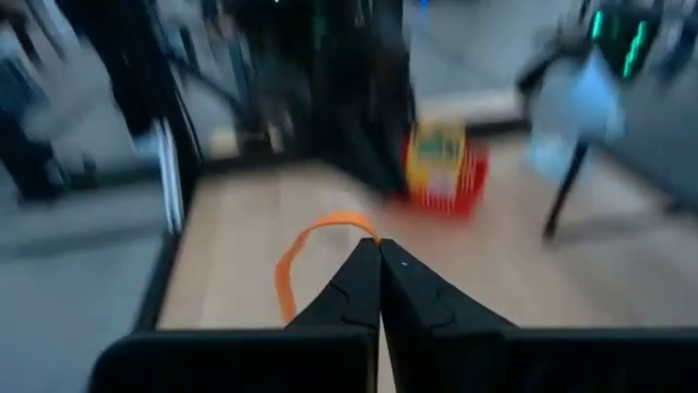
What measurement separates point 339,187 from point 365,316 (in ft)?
1.712

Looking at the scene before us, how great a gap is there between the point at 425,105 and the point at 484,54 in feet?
10.048

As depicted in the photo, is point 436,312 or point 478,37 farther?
point 478,37

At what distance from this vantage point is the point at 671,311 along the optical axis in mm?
373

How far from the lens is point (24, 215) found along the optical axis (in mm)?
1820

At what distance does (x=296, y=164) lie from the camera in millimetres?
646

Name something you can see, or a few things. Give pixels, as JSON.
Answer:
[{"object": "band", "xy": [370, 230]}]

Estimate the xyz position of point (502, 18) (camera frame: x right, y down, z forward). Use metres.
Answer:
(1.933, -2.207, 4.387)

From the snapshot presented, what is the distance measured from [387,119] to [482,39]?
4.056 metres

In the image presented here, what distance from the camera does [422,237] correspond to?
1.576 feet

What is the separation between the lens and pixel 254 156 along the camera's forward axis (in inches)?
25.51

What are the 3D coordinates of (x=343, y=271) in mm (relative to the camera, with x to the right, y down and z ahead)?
(-1, 17, 81)

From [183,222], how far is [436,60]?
3228mm

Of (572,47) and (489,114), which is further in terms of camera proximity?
(489,114)

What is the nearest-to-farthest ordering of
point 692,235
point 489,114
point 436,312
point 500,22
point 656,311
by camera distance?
point 436,312, point 656,311, point 692,235, point 489,114, point 500,22

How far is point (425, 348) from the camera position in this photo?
0.063m

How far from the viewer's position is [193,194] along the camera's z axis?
0.591 m

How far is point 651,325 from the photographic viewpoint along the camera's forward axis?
1.185 feet
